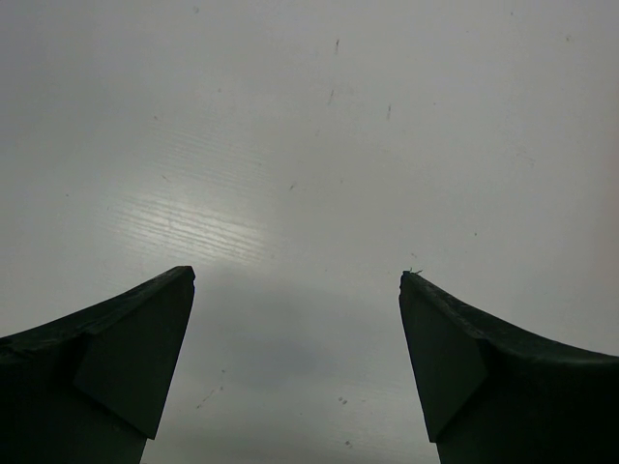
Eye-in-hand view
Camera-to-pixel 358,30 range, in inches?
15.6 in

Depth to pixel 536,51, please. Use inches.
17.5 in

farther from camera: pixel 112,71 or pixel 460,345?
pixel 112,71

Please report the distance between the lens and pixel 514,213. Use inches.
16.5 in

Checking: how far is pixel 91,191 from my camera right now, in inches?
12.9 in

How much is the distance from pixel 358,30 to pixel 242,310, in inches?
12.2 in

